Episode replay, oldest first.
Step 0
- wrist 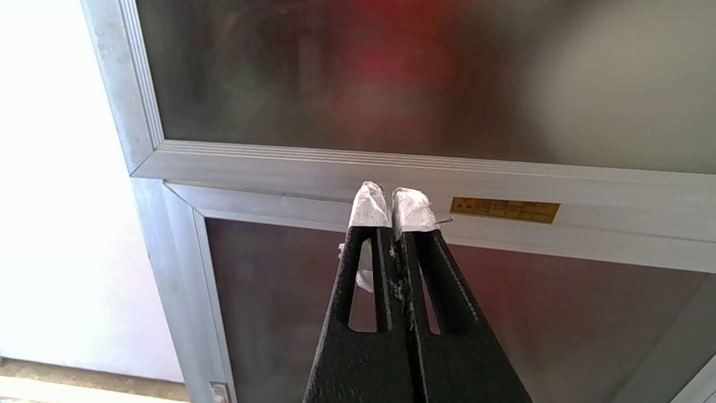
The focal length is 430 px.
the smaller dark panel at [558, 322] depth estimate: 0.445 metres.
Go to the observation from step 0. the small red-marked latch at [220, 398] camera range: 0.591 metres.
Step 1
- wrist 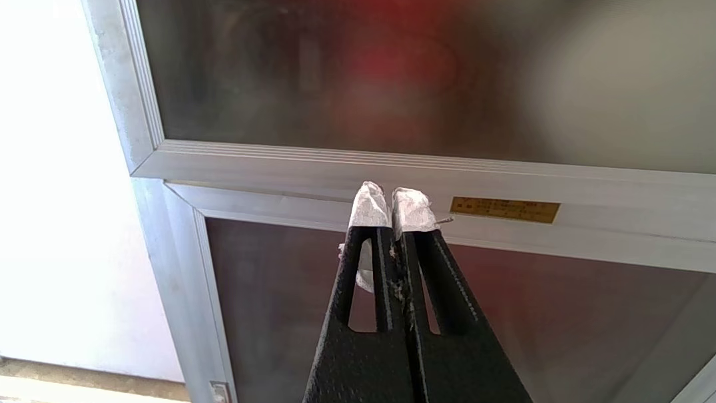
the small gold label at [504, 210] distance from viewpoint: 0.366 metres.
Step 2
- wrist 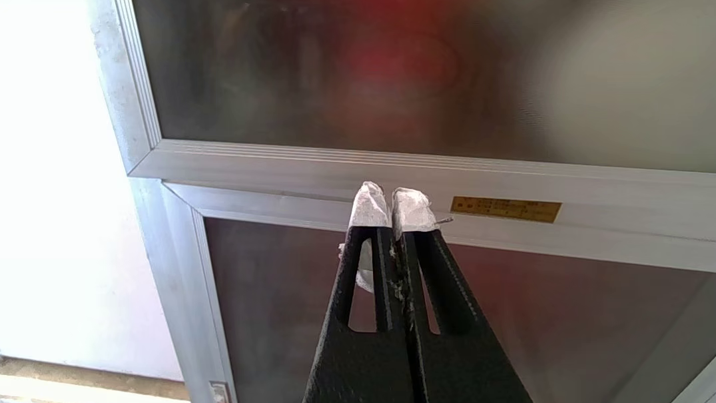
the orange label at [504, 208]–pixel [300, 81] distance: 0.199 metres.
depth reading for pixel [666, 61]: 0.309 metres.
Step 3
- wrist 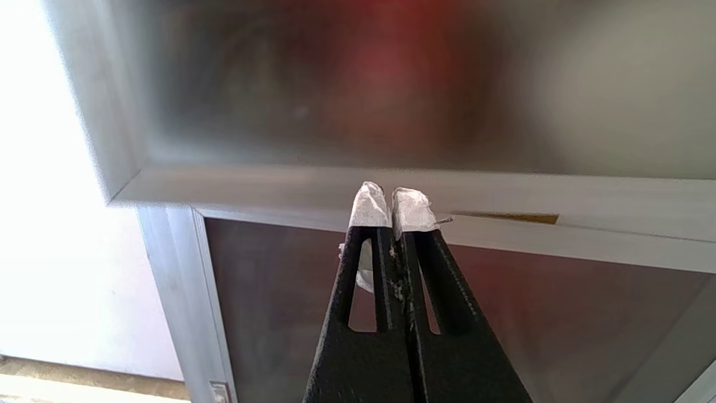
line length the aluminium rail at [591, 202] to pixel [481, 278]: 0.116 metres.
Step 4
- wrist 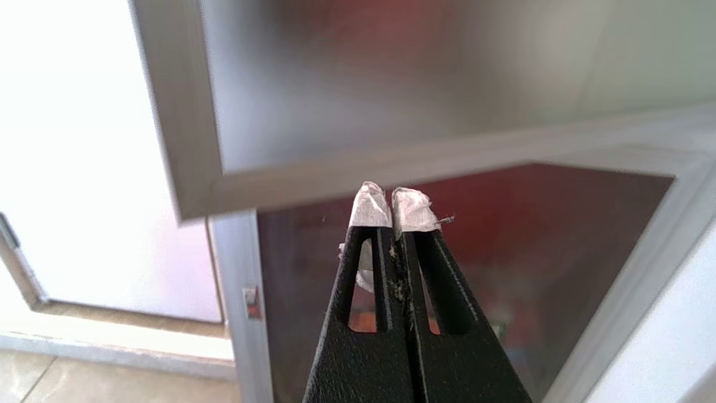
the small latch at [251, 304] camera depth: 0.747 metres.
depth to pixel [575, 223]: 0.589 metres.
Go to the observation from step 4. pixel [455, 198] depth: 0.582 metres.
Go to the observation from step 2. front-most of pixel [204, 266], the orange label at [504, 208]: The orange label at [504, 208].
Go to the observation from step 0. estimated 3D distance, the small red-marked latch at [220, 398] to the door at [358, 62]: 0.505 metres.
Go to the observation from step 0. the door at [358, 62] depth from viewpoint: 0.328 metres.
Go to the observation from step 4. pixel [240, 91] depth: 0.258 metres.
